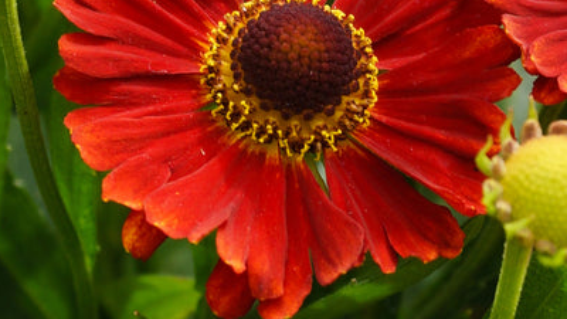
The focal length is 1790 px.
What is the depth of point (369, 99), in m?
0.211
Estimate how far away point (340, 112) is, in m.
0.210
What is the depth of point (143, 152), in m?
0.198
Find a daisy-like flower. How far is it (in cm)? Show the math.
Location: (285, 88)
Opposite edges: (60, 41), (493, 131)
Size in pixels = √((493 - 60)² + (131 - 41)²) = 442 px
Actual size ≈ 5.1 cm
Depth = focal length · actual size / size in pixels = 1790 · 5.1 / 442 = 20.7 cm
